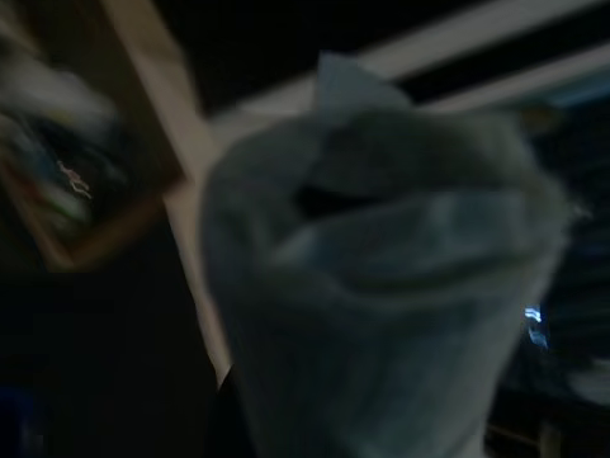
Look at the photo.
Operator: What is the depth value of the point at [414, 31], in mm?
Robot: 878 mm.
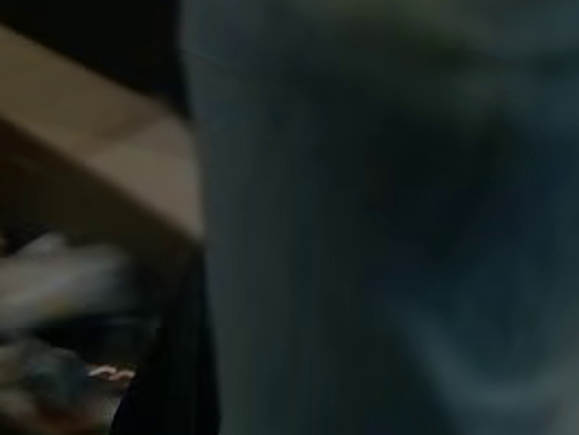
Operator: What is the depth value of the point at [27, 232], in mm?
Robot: 868 mm.
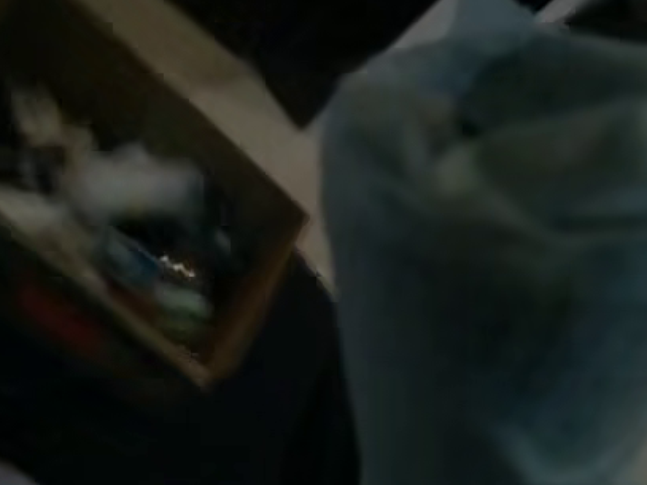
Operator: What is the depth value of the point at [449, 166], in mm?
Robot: 71 mm.
